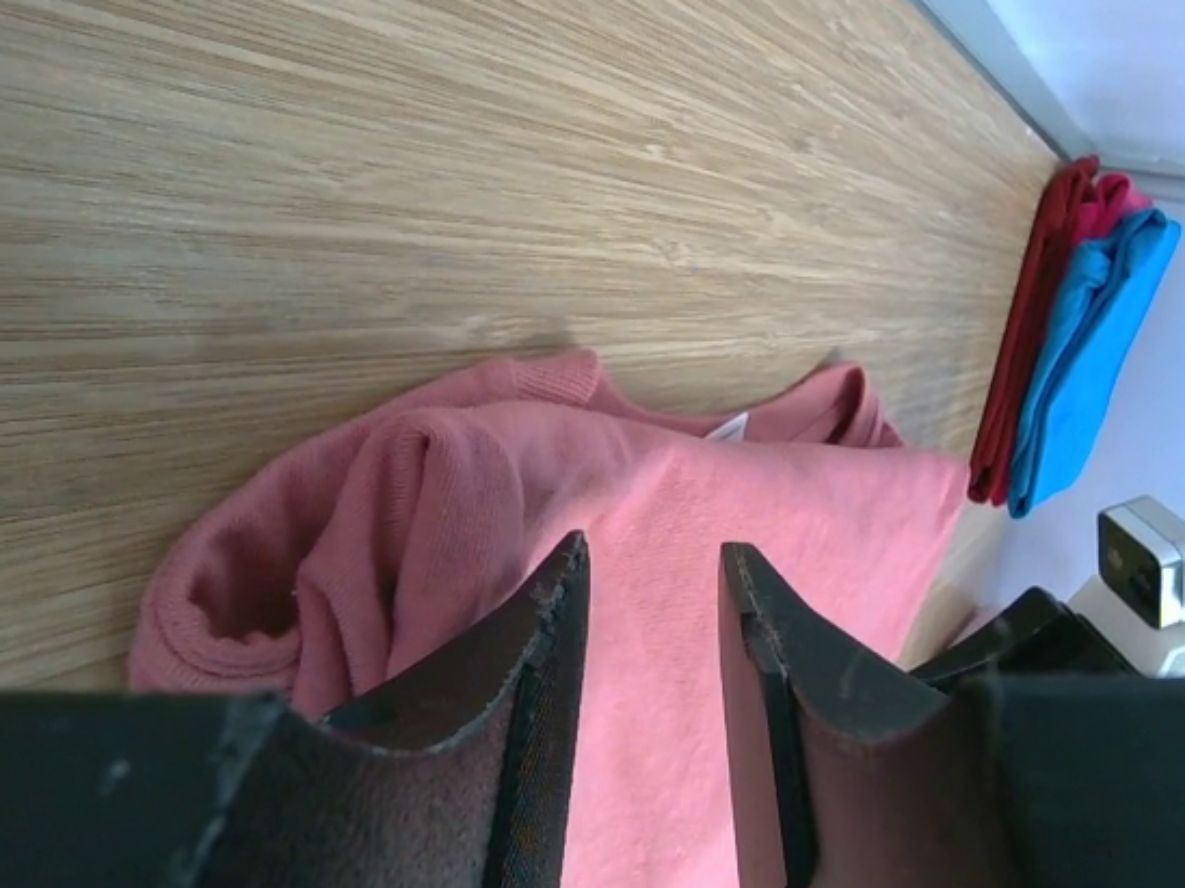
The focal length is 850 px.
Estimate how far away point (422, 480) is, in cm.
12.4
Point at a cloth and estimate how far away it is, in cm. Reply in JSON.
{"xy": [1114, 275], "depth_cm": 50.6}
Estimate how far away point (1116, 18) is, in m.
0.367
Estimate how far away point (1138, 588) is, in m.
0.350
